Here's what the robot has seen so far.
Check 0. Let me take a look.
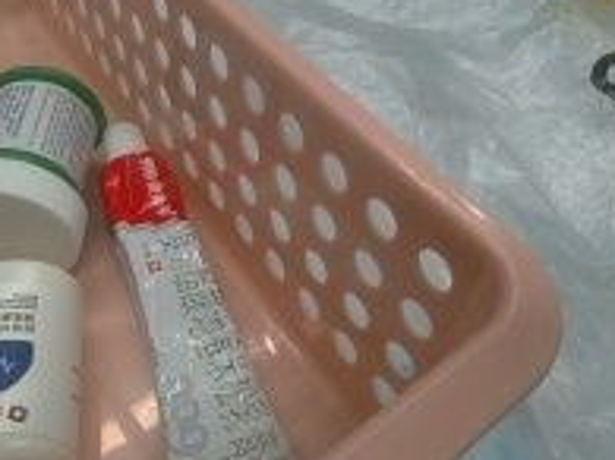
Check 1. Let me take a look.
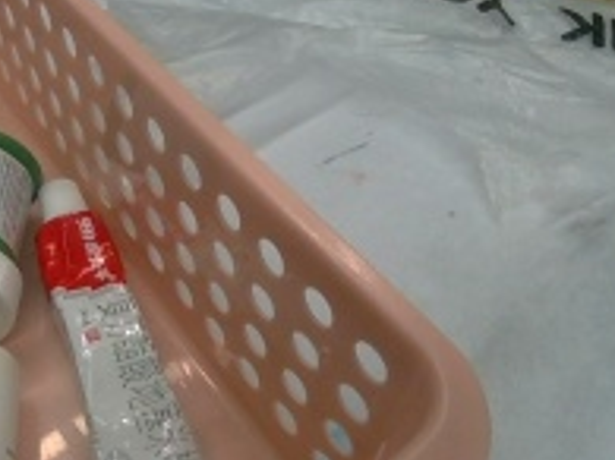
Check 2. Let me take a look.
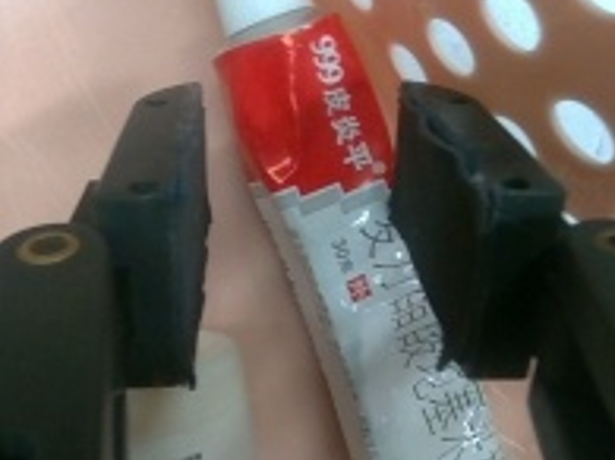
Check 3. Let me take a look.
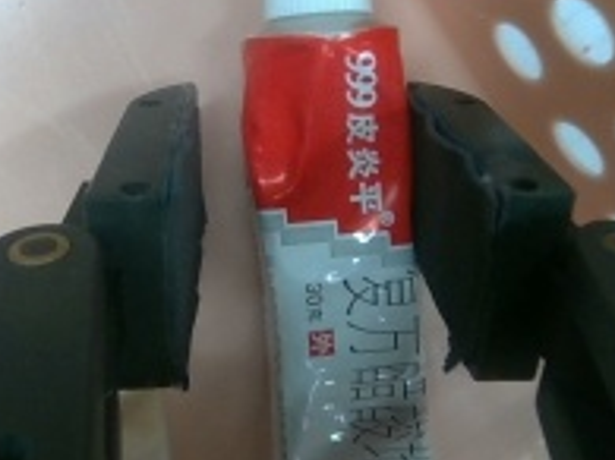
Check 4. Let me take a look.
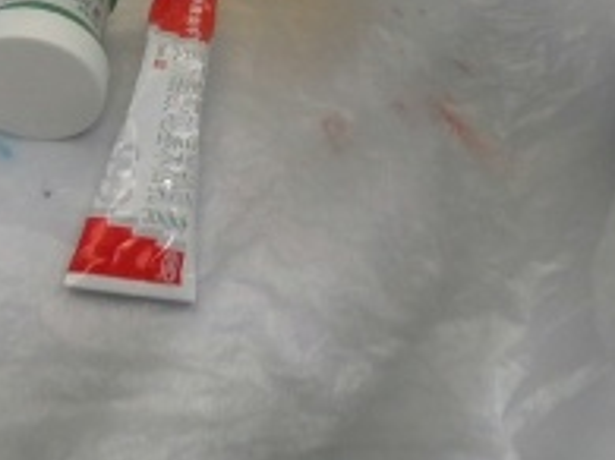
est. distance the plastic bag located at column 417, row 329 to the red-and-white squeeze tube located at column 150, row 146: 9 cm.
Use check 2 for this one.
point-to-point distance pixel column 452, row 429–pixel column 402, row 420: 1 cm.
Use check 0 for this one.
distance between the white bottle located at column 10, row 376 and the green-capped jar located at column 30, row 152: 6 cm.
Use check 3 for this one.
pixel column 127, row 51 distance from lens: 10 cm.
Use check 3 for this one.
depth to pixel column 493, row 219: 7 cm.
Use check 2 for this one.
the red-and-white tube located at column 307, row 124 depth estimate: 11 cm.
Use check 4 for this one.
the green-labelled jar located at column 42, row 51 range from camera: 18 cm.
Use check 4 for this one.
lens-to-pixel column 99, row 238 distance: 18 cm.
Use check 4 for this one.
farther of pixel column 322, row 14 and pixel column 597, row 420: Pixel column 322, row 14.
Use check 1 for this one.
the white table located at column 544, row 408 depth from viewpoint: 21 cm.
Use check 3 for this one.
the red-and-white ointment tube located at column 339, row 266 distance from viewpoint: 9 cm.
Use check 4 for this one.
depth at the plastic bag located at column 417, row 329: 19 cm.
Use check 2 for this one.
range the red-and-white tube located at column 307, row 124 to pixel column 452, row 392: 5 cm.
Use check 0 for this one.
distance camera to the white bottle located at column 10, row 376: 15 cm.
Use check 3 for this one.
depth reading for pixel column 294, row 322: 9 cm.
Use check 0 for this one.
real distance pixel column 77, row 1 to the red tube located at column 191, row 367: 14 cm.
